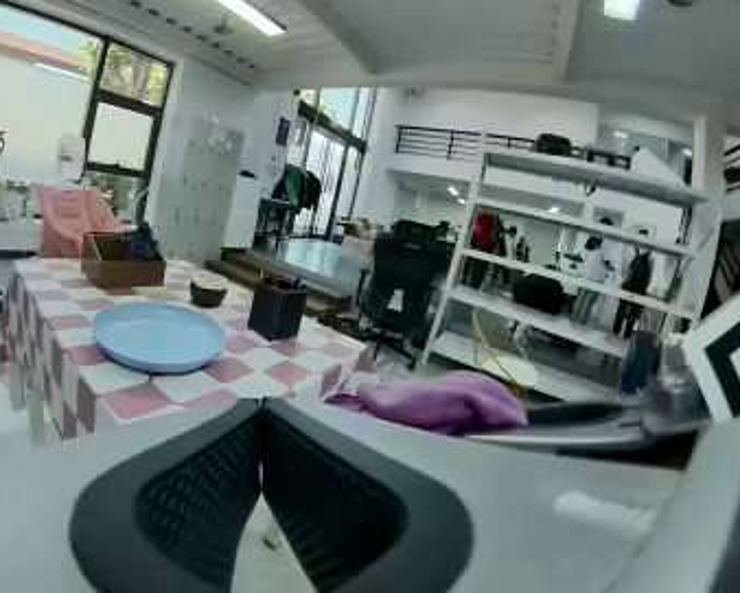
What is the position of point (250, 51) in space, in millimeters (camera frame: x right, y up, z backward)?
(-1309, 3046, -3208)

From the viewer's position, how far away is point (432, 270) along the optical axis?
8.017ft

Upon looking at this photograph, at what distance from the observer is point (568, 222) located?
2499mm

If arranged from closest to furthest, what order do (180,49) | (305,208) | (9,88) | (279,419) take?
(279,419), (9,88), (180,49), (305,208)

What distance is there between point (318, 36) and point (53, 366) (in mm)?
3750

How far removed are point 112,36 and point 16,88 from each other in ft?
3.991

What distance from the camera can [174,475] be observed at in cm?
5.9

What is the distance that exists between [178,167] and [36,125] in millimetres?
1591

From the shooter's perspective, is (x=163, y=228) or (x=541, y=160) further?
(x=163, y=228)

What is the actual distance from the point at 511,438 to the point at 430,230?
2266 millimetres

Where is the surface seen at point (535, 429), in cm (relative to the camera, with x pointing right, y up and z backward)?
(8.5, -6.7, -16.9)

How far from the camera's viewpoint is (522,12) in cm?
205.5

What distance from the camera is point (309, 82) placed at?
140.42 inches

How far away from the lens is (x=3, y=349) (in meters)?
0.584

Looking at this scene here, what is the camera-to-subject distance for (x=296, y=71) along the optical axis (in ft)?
11.809

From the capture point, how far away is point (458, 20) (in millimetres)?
2330

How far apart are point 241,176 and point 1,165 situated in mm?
2820

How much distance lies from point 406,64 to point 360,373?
3.575m

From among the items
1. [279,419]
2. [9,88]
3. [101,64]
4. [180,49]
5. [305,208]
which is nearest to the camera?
[279,419]

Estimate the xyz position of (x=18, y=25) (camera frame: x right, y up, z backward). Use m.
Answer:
(-3.032, 2.460, -1.212)

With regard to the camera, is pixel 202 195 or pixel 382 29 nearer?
pixel 382 29

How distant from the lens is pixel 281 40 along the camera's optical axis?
2.927 meters

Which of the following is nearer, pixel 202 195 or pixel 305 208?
pixel 202 195
